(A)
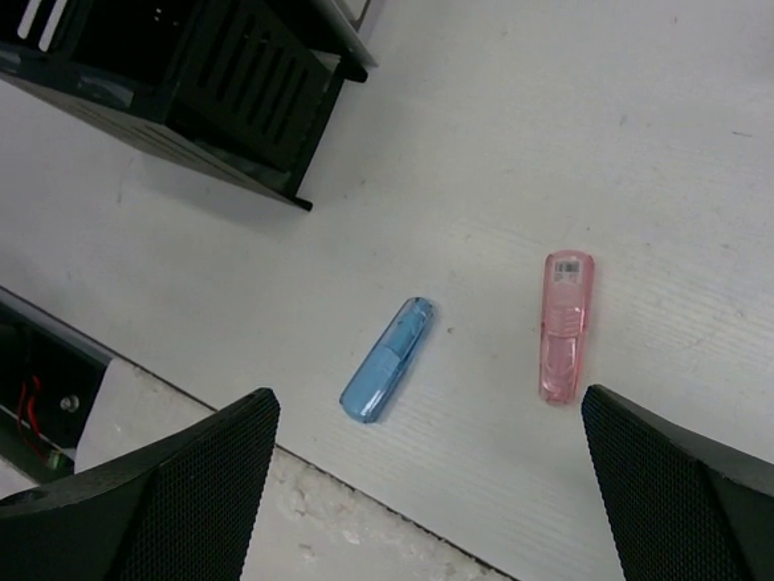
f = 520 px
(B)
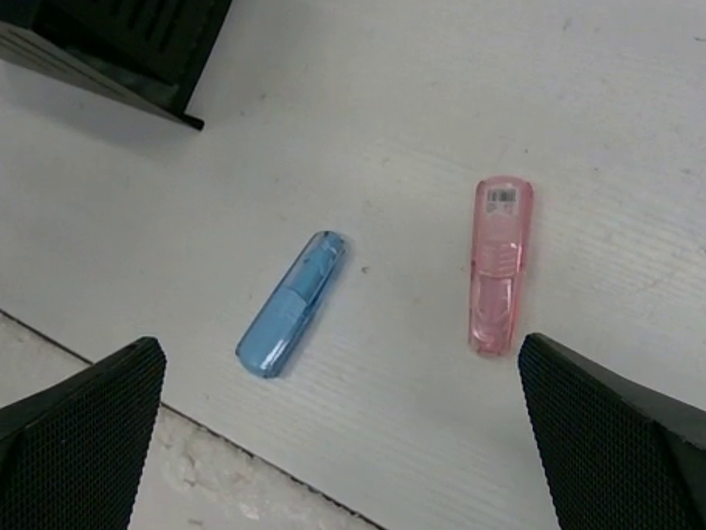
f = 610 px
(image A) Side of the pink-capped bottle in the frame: right.
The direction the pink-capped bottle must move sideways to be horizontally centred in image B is left.
